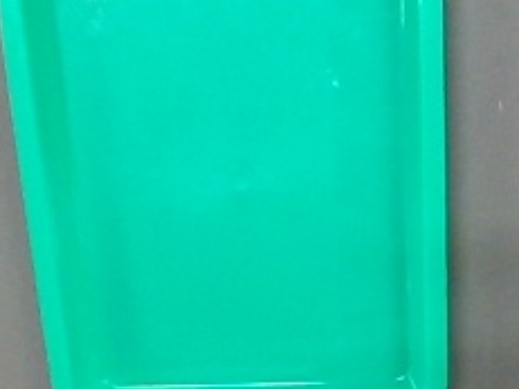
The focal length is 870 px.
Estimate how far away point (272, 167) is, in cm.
56.6
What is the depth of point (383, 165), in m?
0.56
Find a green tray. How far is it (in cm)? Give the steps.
Pixel: (232, 174)
Opposite edges: (21, 181), (448, 166)
Size in the image = √((448 - 21)² + (181 - 166)²) = 427 px
Real size ≈ 26.5 cm
Depth = focal length × real size / size in the image = 870 × 26.5 / 427 = 54.0 cm
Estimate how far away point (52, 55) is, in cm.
54.0
